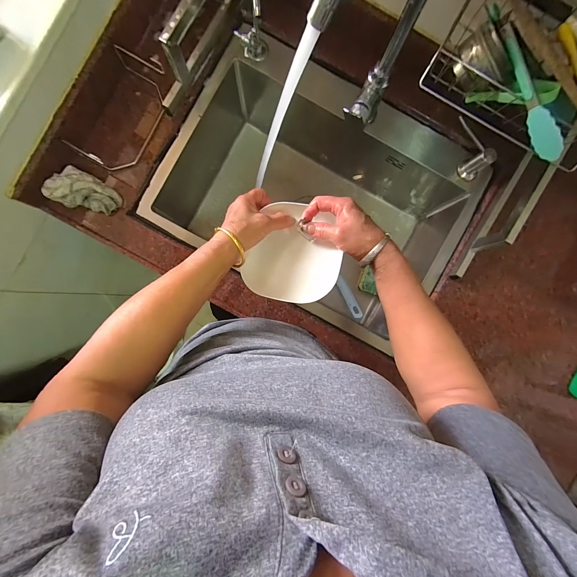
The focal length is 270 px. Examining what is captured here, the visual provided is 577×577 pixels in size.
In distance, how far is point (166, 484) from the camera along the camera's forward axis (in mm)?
148

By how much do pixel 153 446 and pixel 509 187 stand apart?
70.0 cm

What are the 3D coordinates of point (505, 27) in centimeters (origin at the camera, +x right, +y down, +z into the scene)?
(26.9, -32.4, 36.1)

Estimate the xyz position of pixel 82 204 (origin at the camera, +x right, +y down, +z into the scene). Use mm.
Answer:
(-389, -158, 509)

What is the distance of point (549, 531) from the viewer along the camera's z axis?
15.8cm

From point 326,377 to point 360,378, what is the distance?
0.031m

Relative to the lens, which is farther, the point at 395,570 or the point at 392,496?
the point at 392,496

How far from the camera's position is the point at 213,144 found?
2.294 feet

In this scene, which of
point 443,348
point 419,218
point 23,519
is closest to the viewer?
point 23,519

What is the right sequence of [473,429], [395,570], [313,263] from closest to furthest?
[395,570] < [473,429] < [313,263]

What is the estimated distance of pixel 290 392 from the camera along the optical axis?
221 mm

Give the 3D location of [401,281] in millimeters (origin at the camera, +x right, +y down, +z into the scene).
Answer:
(143, -9, 354)

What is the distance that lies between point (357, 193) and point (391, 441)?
2.124 feet

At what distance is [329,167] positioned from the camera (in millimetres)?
727

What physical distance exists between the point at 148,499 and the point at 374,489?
0.446ft

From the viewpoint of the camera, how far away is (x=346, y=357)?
55.4 cm

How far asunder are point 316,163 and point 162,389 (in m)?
0.667

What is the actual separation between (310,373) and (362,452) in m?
0.072

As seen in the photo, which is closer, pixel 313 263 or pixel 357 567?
pixel 357 567

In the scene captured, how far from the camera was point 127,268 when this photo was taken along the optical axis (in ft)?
2.829

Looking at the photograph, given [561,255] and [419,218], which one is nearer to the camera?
[561,255]

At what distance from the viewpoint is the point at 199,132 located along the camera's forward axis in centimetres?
65.7

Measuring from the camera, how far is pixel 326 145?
69.8 cm
